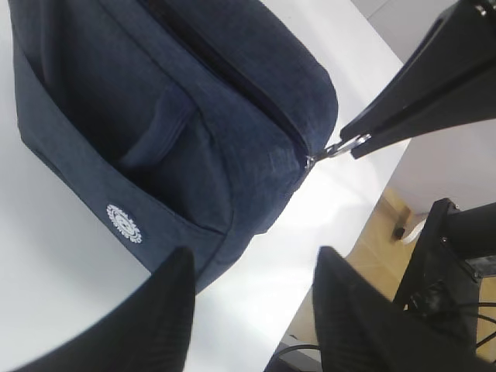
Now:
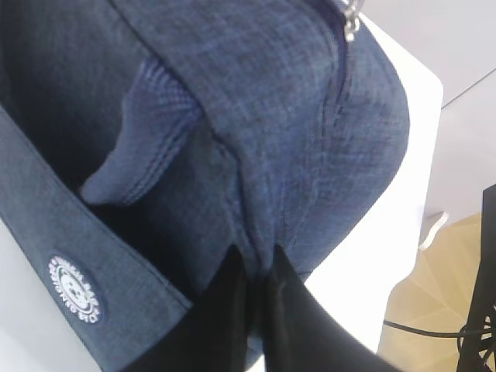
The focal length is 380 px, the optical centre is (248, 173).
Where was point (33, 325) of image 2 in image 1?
[39, 247]
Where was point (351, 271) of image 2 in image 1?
[288, 249]
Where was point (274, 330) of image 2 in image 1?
on the gripper
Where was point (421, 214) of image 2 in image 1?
[366, 213]
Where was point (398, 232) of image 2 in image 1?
[340, 225]
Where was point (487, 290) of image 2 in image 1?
[409, 284]
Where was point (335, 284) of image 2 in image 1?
[272, 256]
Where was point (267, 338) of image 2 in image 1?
on the gripper
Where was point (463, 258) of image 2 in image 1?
hidden
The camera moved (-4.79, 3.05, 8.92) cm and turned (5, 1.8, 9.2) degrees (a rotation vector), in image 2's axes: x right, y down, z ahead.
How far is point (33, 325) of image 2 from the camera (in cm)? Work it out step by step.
In image 1: (39, 247)
Lens distortion: small
Corrected for the turn = (39, 247) rotated by (-5, -1.8, -9.2) degrees = (36, 319)
Parallax in y = 319 − 325 = -6 px, too small to triangulate
Depth ≈ 22.5 cm
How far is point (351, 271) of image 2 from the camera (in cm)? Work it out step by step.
In image 1: (288, 249)
Lens distortion: small
Corrected for the turn = (288, 249) rotated by (-5, -1.8, -9.2) degrees = (291, 277)
Parallax in x = 291 − 351 = -60 px
Pixels from centre = 291 − 248 = 43 px
Depth = (focal length × move right − pixels from centre × move ahead) / parallax = (380 × (-4.79) − 43 × 8.92) / (-60) = (-1820.2 − 383.56) / (-60) = -2203.76 / (-60) = 36.7 cm
